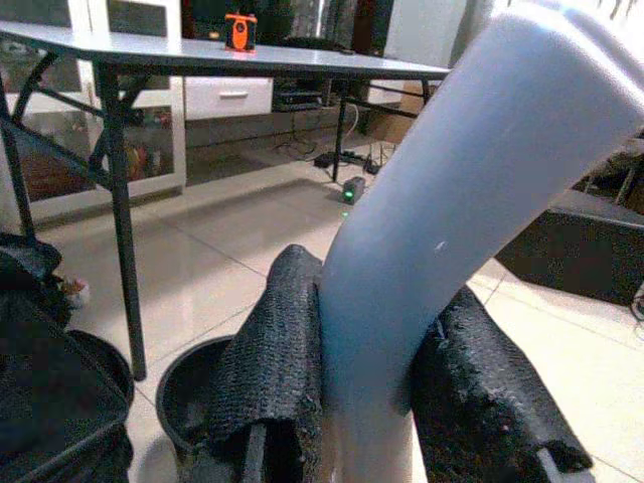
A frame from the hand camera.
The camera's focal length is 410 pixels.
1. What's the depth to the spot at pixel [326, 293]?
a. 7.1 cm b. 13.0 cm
a
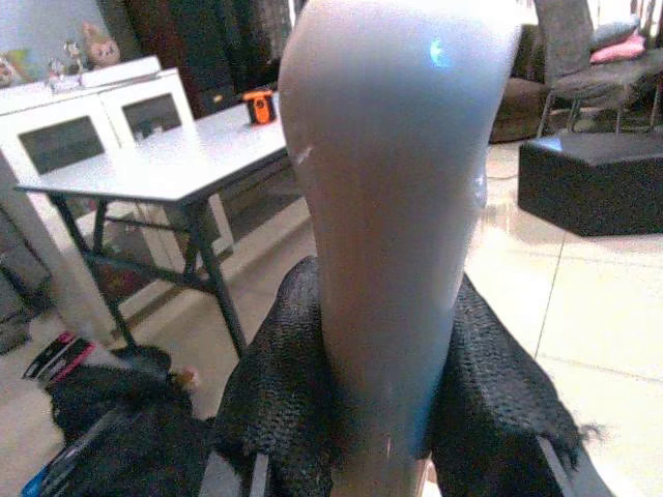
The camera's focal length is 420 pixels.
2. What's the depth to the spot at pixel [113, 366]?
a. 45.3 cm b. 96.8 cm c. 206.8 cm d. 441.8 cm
b
